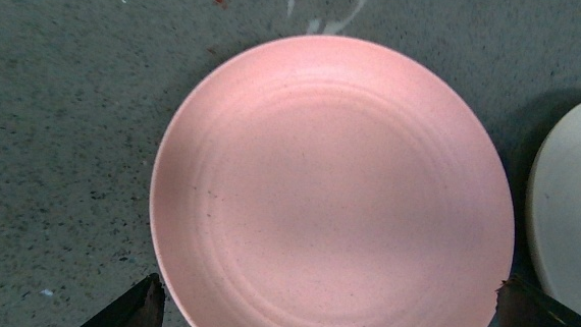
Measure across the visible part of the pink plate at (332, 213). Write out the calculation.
True span: about 22.1 cm
Edge pixels: (151, 219), (512, 219)
Span in pixels = 512 - 151 = 361 px
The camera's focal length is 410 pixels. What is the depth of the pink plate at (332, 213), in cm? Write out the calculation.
Distance from the camera = focal length * true span / span in pixels = 410 * 22.1 / 361 = 25.1 cm
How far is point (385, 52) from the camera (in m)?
0.271
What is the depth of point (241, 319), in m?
0.230
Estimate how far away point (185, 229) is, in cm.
23.8
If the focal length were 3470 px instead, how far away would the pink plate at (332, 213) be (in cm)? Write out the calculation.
Distance from the camera = focal length * true span / span in pixels = 3470 * 22.1 / 361 = 212.4 cm
